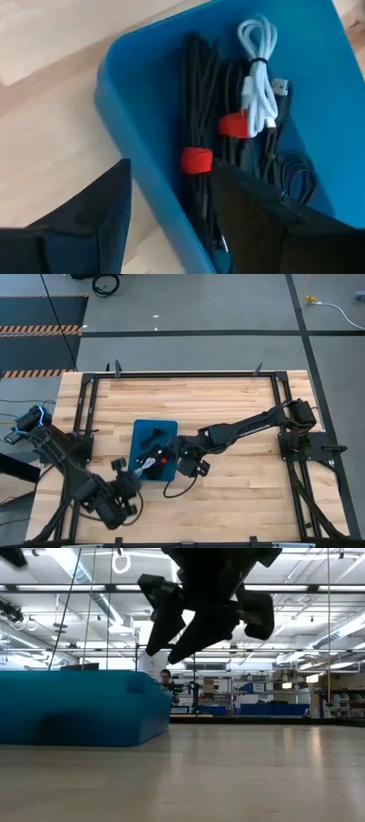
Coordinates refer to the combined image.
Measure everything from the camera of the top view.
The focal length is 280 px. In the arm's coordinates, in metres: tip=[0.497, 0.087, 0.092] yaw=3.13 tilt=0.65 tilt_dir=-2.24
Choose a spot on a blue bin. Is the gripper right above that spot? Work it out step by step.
Blue bin: pixel (133, 151)
Where the gripper would land: (106, 165)
Error right in the image ≈ 0.006 m
Error up in the image ≈ 0.009 m
Image right, in the arm's axes = (cos(yaw), sin(yaw)) = (cos(3.13), sin(3.13)) = (-1.000, 0.012)
Image up, in the arm's axes = (-sin(yaw), cos(yaw)) = (-0.012, -1.000)
Move = error right × image right + error up × image up = 0.006 × (-1.000, 0.012) + 0.009 × (-0.012, -1.000) = (-0.006, -0.009) m
New position = tip + move = (0.497, 0.087) + (-0.006, -0.009) = (0.491, 0.078) m
Distance to move = √((-0.006)² + (-0.009)²) = 0.011 m
Lined up (within 0.02 m)? 0.011 < 0.02, so yes
